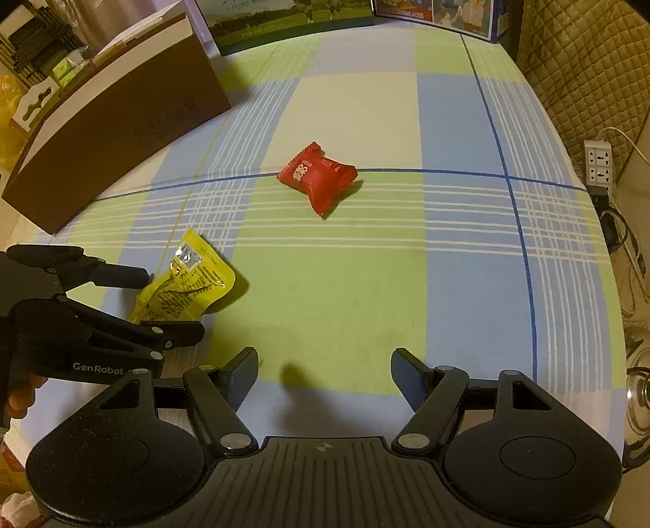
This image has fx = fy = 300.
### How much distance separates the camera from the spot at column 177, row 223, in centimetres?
The depth is 26.4 cm.

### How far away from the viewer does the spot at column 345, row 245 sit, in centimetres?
Roughly 21.9 cm.

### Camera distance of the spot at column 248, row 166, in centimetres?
I'd say 27.3 cm.

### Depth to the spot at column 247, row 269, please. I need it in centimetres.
The depth is 22.7 cm.

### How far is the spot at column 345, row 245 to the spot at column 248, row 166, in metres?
Close to 0.134 m.

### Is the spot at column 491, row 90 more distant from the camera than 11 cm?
yep

